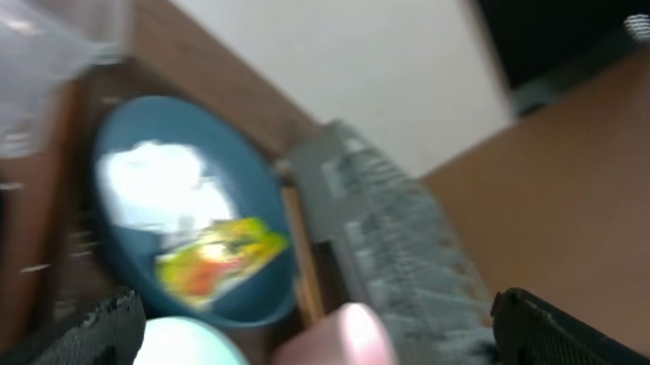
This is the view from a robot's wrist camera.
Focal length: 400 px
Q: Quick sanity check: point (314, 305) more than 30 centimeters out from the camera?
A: Yep
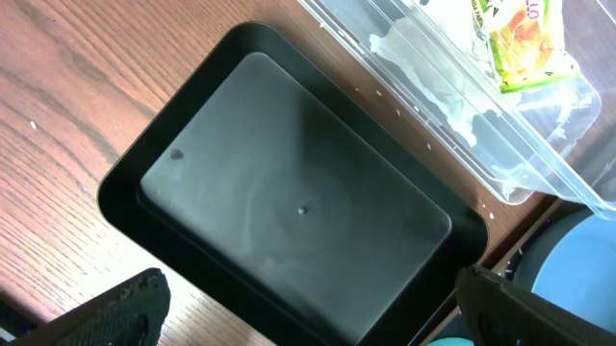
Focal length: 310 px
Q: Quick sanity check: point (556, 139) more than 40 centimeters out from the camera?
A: Nope
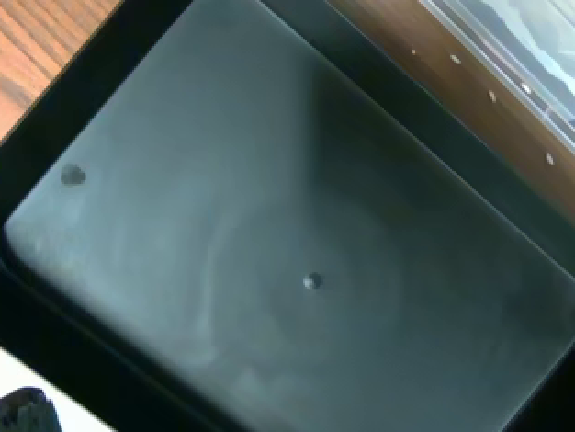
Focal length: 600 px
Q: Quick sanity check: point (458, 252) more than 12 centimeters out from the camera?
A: Yep
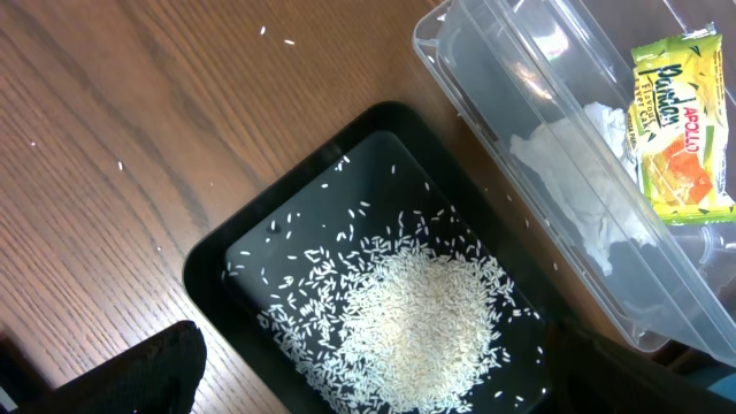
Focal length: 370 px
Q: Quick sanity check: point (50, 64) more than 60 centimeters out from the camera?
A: Nope
